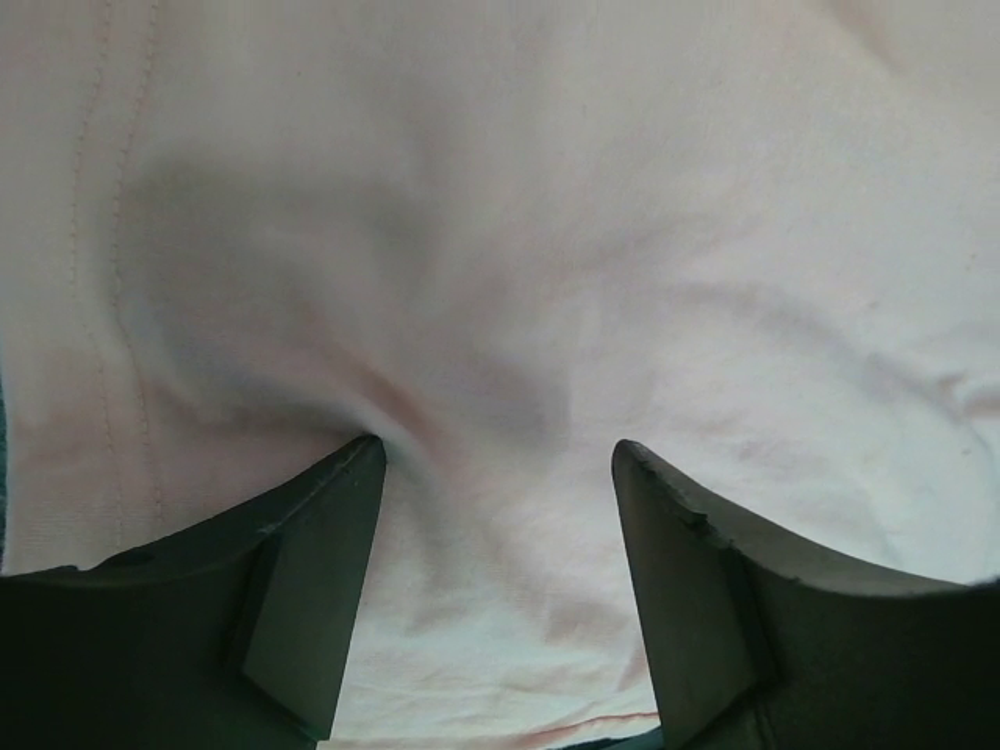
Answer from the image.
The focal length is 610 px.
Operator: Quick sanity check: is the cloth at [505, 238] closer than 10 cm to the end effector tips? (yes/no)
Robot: Yes
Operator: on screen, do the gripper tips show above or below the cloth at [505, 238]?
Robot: Below
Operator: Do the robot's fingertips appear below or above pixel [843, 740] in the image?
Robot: Above
